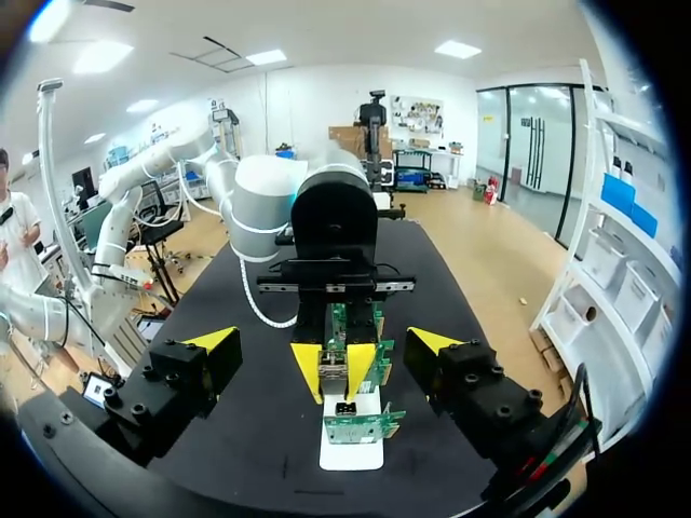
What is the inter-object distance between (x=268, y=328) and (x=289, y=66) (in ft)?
13.706

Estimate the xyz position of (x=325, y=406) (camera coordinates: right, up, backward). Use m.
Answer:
(-0.008, -0.217, -0.266)

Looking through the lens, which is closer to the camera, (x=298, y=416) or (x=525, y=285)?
(x=298, y=416)

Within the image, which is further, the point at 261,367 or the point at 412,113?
the point at 412,113

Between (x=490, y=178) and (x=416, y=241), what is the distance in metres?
3.710

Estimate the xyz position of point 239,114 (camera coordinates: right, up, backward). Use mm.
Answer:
(-1656, 2459, -3324)

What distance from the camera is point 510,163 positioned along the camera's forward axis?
2890 mm

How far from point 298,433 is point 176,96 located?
5.332m

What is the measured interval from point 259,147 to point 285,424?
416.3 centimetres

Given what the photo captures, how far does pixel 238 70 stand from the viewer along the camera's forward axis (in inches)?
111.71

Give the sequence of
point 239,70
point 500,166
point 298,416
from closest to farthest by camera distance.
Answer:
point 298,416, point 239,70, point 500,166

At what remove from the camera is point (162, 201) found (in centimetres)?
189.6

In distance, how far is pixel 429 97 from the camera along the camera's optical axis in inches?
121.48

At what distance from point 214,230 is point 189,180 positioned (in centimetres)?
213.0

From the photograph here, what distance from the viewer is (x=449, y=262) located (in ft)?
5.932

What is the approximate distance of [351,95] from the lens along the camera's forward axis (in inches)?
124.33

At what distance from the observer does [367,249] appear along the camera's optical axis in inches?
7.45

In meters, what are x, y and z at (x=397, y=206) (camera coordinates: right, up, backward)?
(0.918, 0.619, -3.019)

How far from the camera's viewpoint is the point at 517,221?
250.4cm

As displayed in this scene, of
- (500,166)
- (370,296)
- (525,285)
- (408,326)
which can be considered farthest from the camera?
(500,166)

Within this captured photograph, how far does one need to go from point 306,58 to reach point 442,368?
4203 mm

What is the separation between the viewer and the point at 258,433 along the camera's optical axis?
227 mm
